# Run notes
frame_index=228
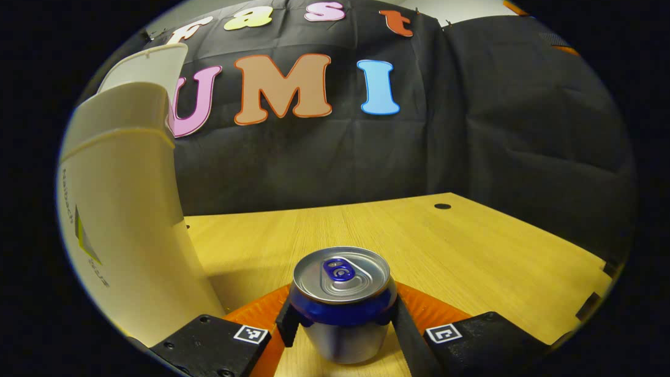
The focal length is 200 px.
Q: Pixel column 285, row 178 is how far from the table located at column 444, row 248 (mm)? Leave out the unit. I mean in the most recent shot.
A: 541
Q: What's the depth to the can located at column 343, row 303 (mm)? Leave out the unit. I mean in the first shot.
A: 84
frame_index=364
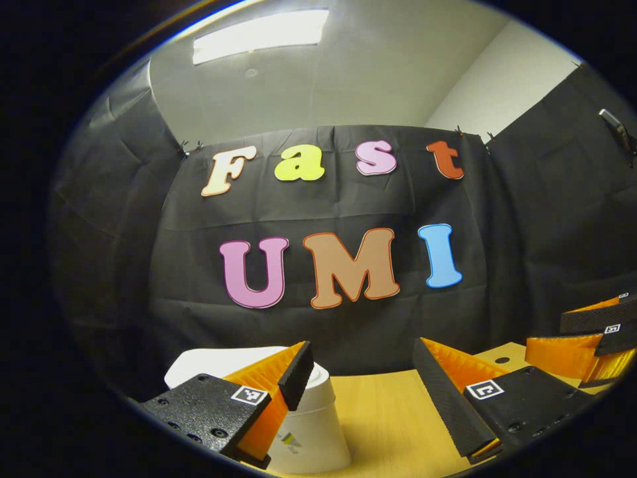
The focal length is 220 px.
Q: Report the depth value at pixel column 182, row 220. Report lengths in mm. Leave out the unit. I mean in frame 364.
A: 858
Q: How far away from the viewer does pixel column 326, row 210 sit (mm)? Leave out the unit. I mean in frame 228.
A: 609
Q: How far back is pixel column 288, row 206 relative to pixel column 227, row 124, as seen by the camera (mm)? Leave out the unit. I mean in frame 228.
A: 131
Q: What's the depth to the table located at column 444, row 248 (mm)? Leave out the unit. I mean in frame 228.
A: 307
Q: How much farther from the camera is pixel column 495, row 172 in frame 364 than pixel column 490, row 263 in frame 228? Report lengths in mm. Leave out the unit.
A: 454
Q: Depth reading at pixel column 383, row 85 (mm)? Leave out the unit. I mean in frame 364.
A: 1450
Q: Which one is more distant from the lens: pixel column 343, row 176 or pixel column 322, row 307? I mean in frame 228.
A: pixel column 343, row 176
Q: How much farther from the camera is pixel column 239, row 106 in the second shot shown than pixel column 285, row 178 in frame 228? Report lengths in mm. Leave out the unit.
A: 1036
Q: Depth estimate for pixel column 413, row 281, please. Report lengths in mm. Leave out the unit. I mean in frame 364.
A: 697
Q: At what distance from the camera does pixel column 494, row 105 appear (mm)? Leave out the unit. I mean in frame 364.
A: 747
